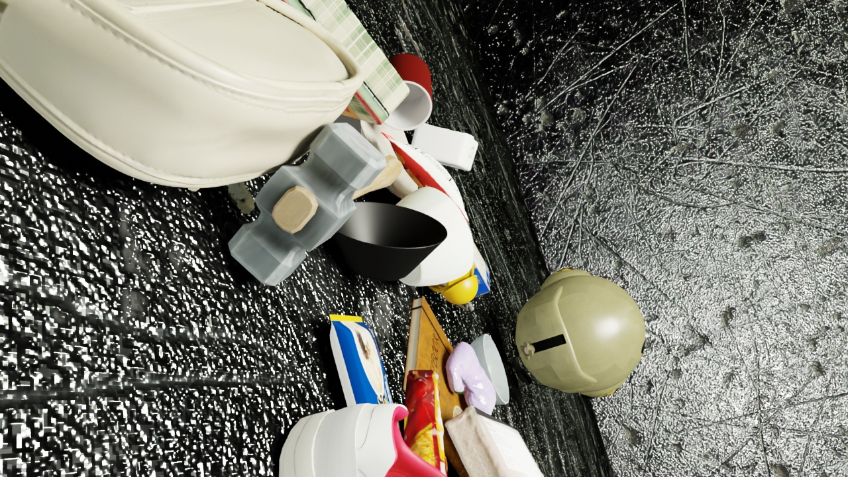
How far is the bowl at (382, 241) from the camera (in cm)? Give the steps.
Edges: (332, 237), (446, 236)
True size ≈ 11.4 cm
Size in pixels = sqrt((446 - 332)^2 + (237 - 236)^2) = 114 px
Focal length ≈ 610 px
Depth = focal length * true size / size in pixels = 610 * 11.4 / 114 = 61.0 cm
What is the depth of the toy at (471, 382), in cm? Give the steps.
Edges: (454, 346), (491, 414)
True size ≈ 9.7 cm
Size in pixels = sqrt((491 - 454)^2 + (414 - 346)^2) = 77 px
Depth = focal length * true size / size in pixels = 610 * 9.7 / 77 = 76.8 cm
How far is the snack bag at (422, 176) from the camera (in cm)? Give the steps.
Edges: (384, 134), (468, 221)
True size ≈ 15.2 cm
Size in pixels = sqrt((468 - 384)^2 + (221 - 134)^2) = 121 px
Depth = focal length * true size / size in pixels = 610 * 15.2 / 121 = 76.6 cm
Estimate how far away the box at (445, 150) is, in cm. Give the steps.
Edges: (412, 137), (476, 155)
True size ≈ 11.1 cm
Size in pixels = sqrt((476 - 412)^2 + (155 - 137)^2) = 66 px
Depth = focal length * true size / size in pixels = 610 * 11.1 / 66 = 102.6 cm
